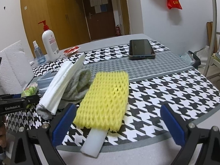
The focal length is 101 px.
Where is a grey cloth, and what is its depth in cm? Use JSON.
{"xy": [80, 84], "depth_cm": 16.8}
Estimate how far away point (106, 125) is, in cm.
10.8
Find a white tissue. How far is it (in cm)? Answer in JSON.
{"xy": [60, 84], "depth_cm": 13.8}
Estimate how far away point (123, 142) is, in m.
0.105
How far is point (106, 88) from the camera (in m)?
0.158
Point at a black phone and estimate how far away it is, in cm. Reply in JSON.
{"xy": [142, 49], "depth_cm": 30.0}
